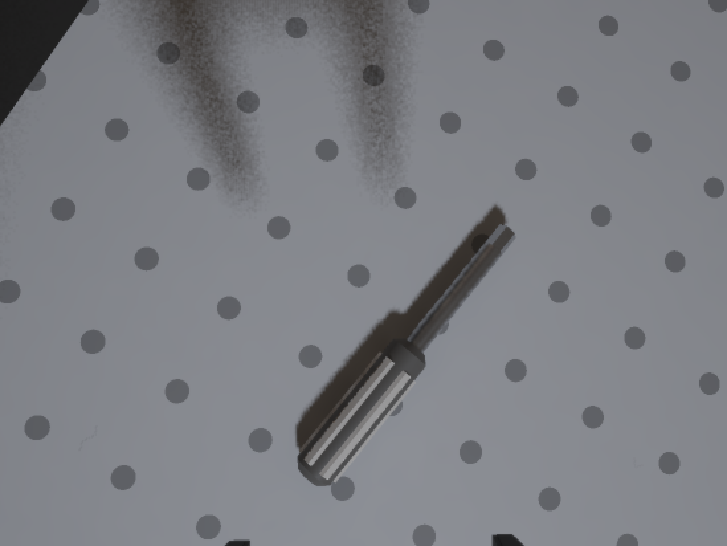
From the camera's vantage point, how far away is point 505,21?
250 mm

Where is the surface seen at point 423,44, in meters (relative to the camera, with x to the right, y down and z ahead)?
(0.025, -0.096, 0.246)

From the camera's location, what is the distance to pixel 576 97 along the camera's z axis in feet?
0.821

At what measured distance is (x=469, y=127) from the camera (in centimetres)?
24.5

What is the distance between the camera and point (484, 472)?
0.236m

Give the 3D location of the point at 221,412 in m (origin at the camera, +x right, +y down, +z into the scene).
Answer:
(-0.055, 0.054, 0.229)

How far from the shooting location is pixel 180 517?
22.5cm

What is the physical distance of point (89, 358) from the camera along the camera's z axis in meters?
0.226

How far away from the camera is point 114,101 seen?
9.18 inches

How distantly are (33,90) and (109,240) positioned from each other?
0.066 metres

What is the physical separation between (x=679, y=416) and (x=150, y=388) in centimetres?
21.4

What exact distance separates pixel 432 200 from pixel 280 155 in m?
0.064

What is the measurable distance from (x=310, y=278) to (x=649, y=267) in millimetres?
142

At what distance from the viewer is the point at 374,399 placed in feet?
0.714

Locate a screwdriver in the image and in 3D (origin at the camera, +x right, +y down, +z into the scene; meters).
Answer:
(389, 377), at (0.010, 0.038, 0.219)
